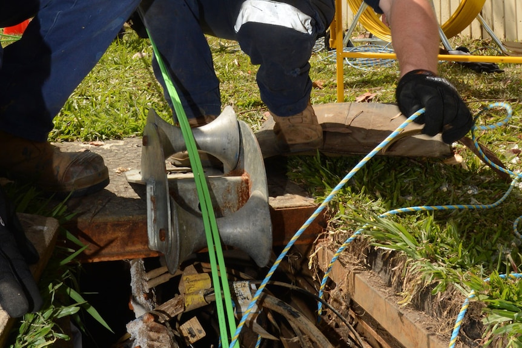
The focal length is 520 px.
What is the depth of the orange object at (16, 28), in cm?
567.2
